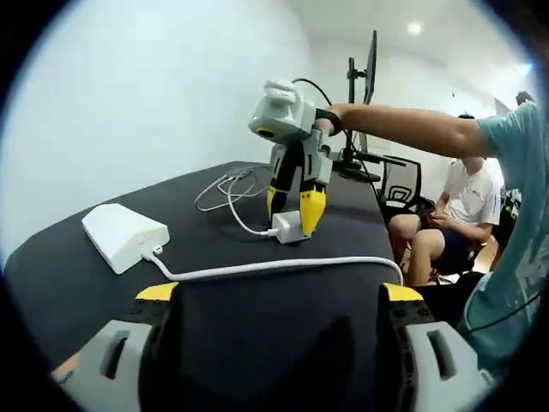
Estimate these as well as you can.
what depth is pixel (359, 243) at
Approximately 245 mm

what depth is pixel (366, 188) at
Approximately 561 mm

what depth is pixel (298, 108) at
Approximately 196 mm

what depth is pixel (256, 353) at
Approximately 98 mm

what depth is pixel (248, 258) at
Approximately 207 mm

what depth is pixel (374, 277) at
Approximately 175 mm

